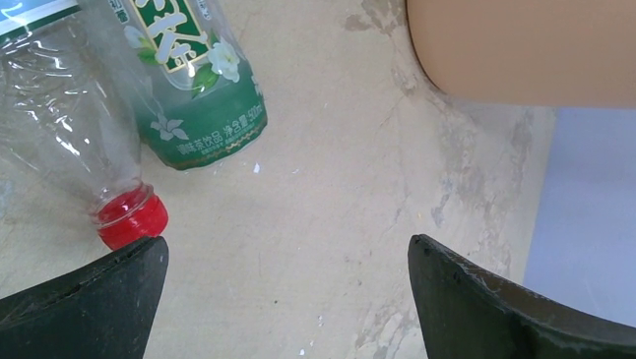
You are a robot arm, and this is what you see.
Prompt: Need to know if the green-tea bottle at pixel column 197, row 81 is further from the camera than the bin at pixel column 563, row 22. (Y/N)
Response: N

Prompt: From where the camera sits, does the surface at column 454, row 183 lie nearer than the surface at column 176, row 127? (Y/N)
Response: N

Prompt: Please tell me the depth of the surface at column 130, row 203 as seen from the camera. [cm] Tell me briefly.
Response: Around 19 cm.

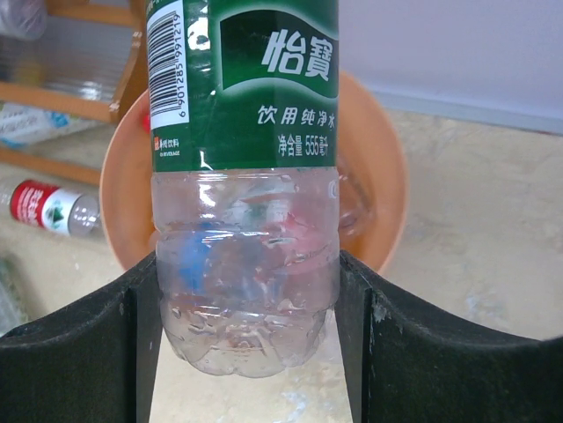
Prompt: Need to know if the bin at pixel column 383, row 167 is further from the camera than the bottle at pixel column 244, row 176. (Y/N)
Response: Y

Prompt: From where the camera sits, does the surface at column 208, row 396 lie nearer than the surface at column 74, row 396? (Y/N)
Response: N

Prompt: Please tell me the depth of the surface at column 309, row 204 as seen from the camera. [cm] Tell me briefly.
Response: Around 11 cm.

